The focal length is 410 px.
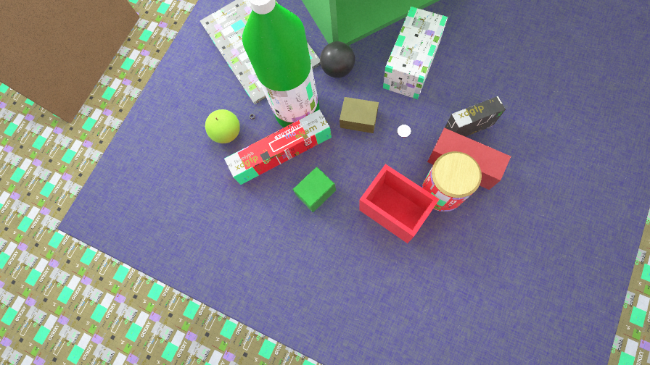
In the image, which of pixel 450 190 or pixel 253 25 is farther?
pixel 450 190

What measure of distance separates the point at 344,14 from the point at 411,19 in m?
0.155

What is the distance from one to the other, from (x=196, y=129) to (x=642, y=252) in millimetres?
1594

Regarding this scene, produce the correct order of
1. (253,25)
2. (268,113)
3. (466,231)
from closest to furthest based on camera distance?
(253,25) → (466,231) → (268,113)

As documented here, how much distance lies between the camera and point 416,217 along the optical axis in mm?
708

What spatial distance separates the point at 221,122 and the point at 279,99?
0.137 m

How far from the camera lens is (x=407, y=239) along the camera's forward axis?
67.0 centimetres

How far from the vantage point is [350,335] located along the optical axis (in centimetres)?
66.6

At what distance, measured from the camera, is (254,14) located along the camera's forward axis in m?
0.506

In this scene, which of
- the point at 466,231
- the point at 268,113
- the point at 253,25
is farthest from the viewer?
the point at 268,113

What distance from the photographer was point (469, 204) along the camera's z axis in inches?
27.95

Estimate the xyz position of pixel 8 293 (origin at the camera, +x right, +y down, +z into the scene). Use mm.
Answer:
(-1251, 440, 1604)

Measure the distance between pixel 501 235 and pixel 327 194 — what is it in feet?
1.000

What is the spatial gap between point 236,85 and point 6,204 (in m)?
1.499

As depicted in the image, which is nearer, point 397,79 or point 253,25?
point 253,25

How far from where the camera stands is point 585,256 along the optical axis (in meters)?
0.672

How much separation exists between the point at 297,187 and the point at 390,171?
0.527ft

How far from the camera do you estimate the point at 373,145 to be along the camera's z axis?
0.753m

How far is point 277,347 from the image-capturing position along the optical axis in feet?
4.835

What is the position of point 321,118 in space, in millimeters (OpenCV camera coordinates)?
(-7, -114, 722)

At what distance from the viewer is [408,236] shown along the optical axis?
64.4cm

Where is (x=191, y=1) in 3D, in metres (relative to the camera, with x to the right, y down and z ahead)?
(-0.631, -0.859, 1.926)
